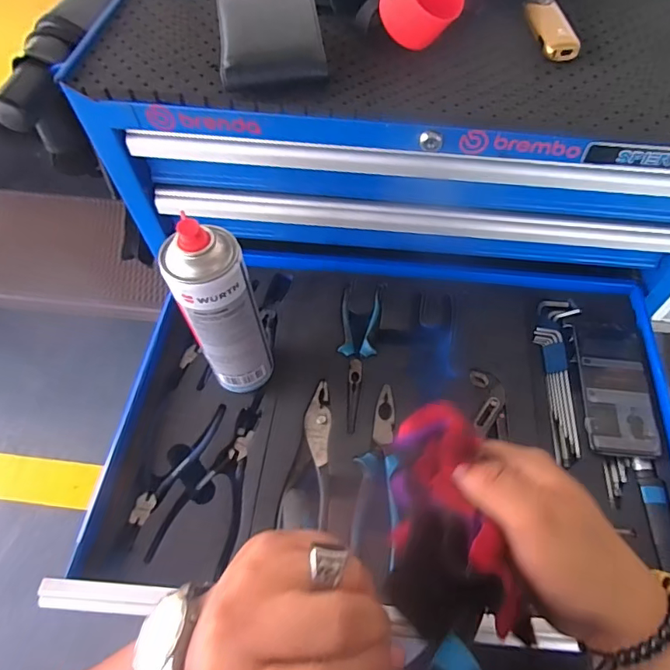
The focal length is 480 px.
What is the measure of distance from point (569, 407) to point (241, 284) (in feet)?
1.251

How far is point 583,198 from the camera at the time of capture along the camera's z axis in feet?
1.860

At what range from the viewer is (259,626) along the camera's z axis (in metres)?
0.195

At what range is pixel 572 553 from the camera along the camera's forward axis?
221 mm

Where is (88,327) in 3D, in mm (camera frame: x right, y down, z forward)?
(-657, -21, 1362)

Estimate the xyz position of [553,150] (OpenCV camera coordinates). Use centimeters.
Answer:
(20.3, -17.1, 42.3)

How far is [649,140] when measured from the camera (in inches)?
15.81

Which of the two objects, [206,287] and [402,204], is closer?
[206,287]

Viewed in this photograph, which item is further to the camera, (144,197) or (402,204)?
(402,204)

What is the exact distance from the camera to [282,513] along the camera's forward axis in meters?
0.483

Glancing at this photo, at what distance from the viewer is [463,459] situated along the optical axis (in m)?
0.264

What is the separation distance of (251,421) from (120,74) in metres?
0.356

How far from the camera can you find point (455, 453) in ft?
0.856

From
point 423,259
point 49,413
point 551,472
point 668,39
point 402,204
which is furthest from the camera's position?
point 49,413

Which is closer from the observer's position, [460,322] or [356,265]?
[460,322]

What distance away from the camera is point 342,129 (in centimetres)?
43.9

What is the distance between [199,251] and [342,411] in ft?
0.782

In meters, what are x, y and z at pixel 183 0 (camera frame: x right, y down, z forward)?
(-0.154, -0.347, 0.513)

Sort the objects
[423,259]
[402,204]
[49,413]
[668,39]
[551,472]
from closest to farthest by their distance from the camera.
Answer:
[551,472], [668,39], [402,204], [423,259], [49,413]

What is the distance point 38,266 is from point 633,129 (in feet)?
4.466

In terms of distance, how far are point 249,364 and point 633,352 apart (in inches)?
17.36

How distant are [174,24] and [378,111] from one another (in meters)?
0.236

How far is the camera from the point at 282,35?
1.390 ft
